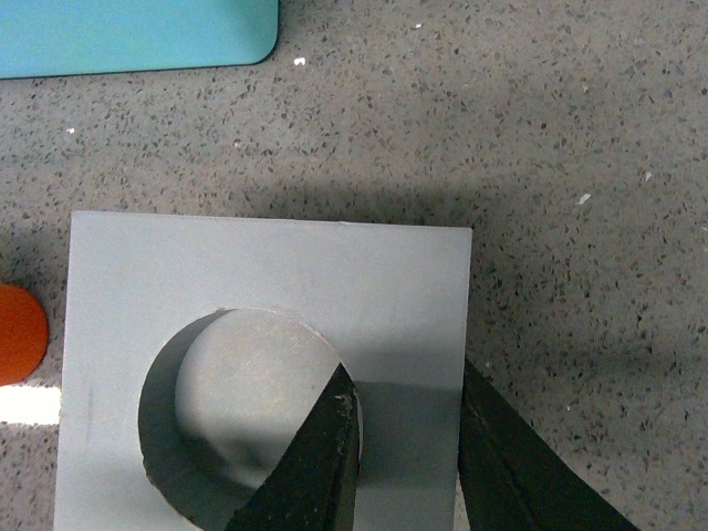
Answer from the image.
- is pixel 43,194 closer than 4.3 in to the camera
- Nope.
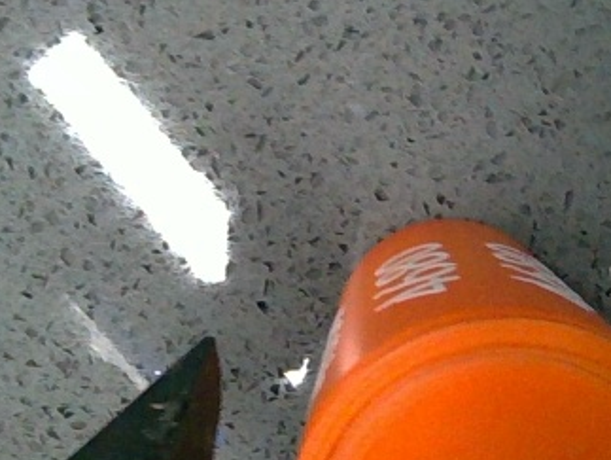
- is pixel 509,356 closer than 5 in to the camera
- Yep.
